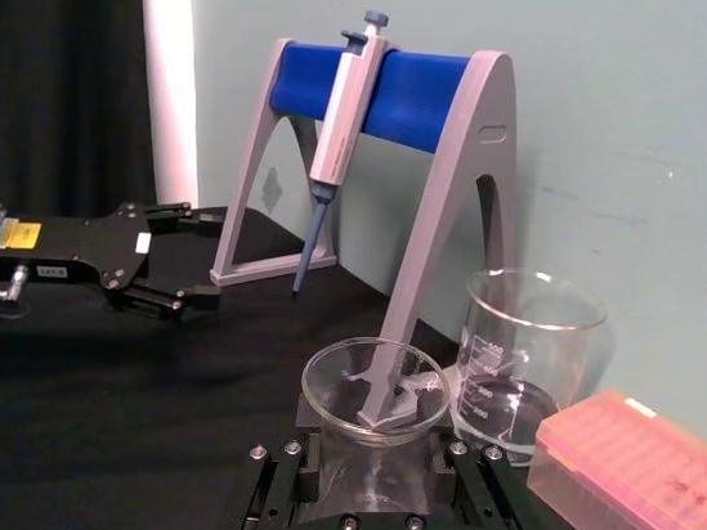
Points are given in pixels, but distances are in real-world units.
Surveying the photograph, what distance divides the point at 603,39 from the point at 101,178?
0.915m

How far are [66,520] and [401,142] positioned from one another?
325 mm

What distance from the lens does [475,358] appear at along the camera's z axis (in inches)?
13.92

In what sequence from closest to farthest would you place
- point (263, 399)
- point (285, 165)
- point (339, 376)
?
point (339, 376), point (263, 399), point (285, 165)

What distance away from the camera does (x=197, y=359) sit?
1.468 ft

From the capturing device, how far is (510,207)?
38.3cm

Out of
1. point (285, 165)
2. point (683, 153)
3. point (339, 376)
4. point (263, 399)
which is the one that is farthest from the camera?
point (285, 165)

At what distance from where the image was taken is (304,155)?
23.84 inches

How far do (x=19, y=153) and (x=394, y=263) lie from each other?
2.356ft

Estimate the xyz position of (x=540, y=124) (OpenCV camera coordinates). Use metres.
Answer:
(0.149, -0.113, 0.401)

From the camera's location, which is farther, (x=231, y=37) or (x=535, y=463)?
(x=231, y=37)

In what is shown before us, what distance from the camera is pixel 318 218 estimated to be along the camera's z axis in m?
0.424

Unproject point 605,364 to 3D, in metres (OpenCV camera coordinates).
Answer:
(0.192, 0.076, 0.389)

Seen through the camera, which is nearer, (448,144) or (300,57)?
(448,144)

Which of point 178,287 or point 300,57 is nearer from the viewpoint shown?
point 178,287

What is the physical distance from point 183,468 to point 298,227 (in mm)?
472

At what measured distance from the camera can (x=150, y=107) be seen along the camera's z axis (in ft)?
3.264

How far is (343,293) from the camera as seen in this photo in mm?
593

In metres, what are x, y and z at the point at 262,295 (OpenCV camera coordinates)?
(-0.103, 0.034, 0.571)

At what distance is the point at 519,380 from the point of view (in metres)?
0.341

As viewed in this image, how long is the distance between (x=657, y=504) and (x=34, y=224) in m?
0.422

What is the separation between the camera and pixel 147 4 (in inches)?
36.27

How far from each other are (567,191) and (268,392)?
28.5 centimetres
